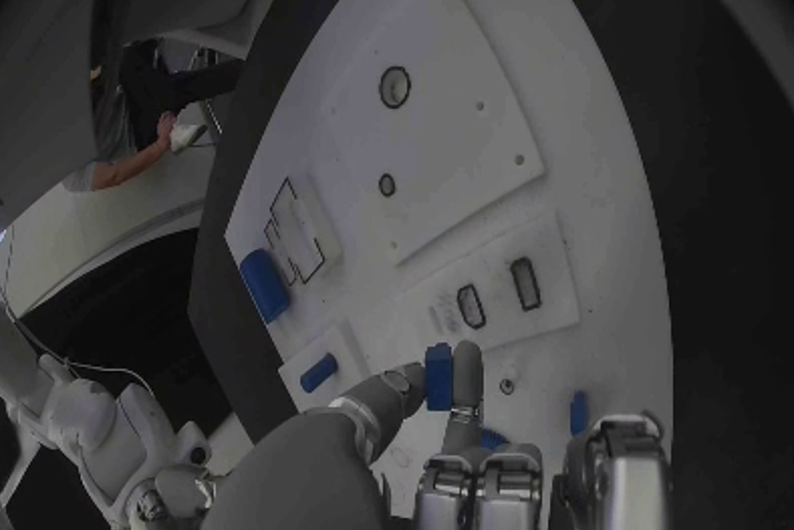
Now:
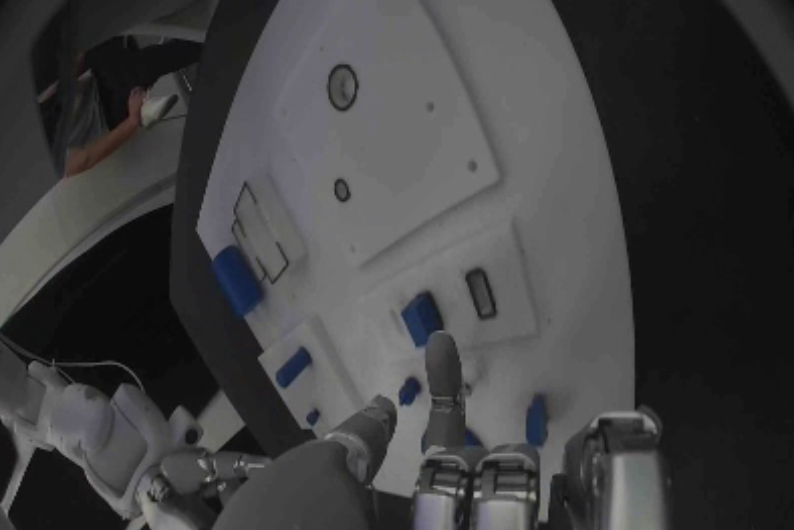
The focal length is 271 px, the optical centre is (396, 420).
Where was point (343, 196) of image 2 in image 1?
[388, 191]
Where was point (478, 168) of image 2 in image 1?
[525, 161]
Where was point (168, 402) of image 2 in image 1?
[178, 422]
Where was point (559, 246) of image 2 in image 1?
[598, 236]
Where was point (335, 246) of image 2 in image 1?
[374, 245]
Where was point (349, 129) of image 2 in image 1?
[399, 126]
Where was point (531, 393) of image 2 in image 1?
[572, 388]
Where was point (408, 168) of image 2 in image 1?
[456, 162]
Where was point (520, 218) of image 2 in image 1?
[562, 210]
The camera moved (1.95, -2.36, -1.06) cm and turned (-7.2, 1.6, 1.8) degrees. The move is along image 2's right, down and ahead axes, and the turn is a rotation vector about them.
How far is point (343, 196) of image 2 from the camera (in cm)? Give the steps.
Same point in image 1: (388, 191)
Lens distortion: too large to triangulate
Estimated depth ≈ 14.3 cm
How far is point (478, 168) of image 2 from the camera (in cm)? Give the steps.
Same point in image 1: (525, 161)
Lens distortion: too large to triangulate
Estimated depth ≈ 9.9 cm
